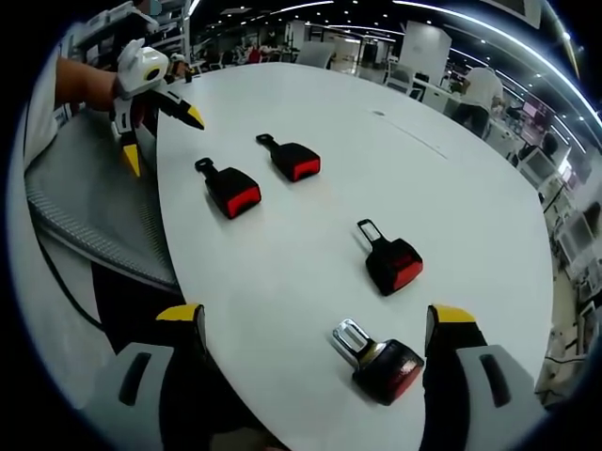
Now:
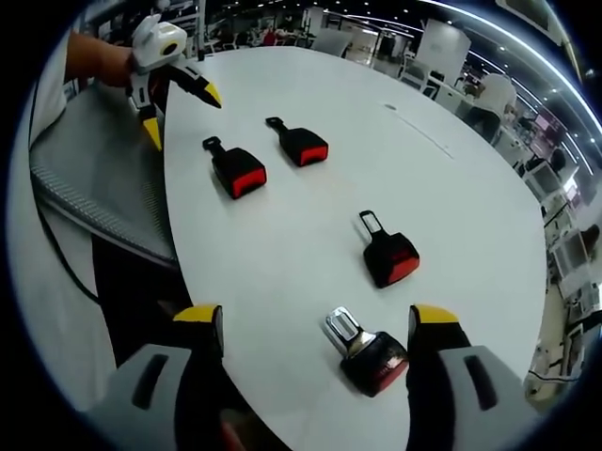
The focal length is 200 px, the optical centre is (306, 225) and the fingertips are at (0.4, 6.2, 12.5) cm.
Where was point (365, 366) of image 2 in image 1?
[378, 376]
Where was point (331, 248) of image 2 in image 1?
[332, 260]
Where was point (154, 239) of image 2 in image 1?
[154, 264]
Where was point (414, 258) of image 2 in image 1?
[417, 263]
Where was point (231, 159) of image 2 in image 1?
[225, 179]
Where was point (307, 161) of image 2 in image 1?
[300, 175]
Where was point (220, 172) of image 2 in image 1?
[214, 193]
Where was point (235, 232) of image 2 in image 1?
[234, 252]
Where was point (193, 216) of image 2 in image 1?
[190, 239]
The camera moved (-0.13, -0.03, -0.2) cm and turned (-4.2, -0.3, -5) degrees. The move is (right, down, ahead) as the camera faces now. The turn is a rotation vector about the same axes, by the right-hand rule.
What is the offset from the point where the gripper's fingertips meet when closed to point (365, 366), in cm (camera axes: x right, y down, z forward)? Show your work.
Match in image 1: (378, 376)
Lens distortion: too large to triangulate
Depth by eye ≈ 12.4 cm
Right of the camera ≈ 4.7 cm
Down from the camera ≈ 11.2 cm
From the fingertips = (right, down, depth) − fingertips = (4.7, 11.2, 12.4) − (0.4, 6.2, 12.5) = (4.3, 5.0, -0.1) cm
Would the fingertips close on that exact spot? no
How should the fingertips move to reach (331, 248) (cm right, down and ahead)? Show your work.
Match in image 1: (332, 260)
Lens distortion: small
Corrected for the turn = (332, 260) rotated by (4.2, 0.3, 5) degrees = (330, 247)
Disparity in x = 330 − 331 = -1 px, too small to triangulate
Depth by eye ≈ 21.4 cm
Right of the camera = (x − centre x) × depth / focal length = (331 − 306) × 21.4 / 200 = 2.7 cm
Down from the camera = (y − centre y) × depth / focal length = (248 − 225) × 21.4 / 200 = 2.5 cm
From the fingertips = (right, down, depth) − fingertips = (2.7, 2.5, 21.4) − (0.4, 6.2, 12.5) = (2.3, -3.7, 8.9) cm
Would the fingertips close on that exact spot? no
